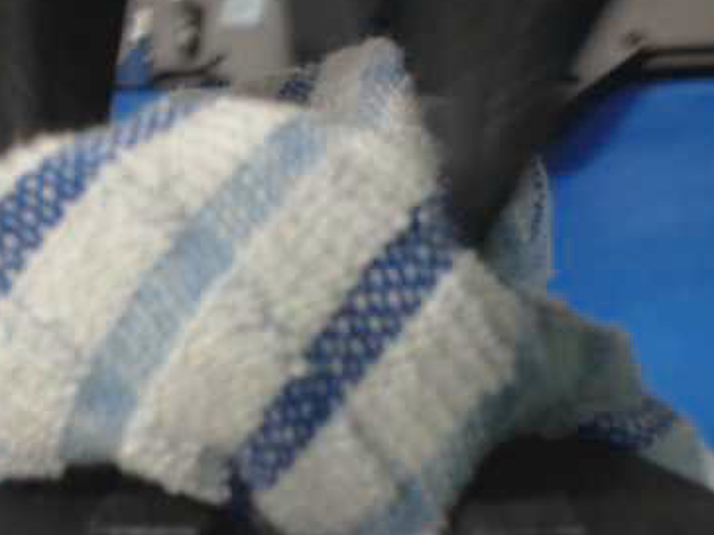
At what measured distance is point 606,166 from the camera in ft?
1.736

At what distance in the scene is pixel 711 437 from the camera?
425mm

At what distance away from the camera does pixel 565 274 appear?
48.5 centimetres

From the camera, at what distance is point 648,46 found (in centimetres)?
56.7

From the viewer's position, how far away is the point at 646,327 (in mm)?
463

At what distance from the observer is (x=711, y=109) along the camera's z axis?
551 millimetres

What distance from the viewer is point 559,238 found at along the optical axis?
499 mm
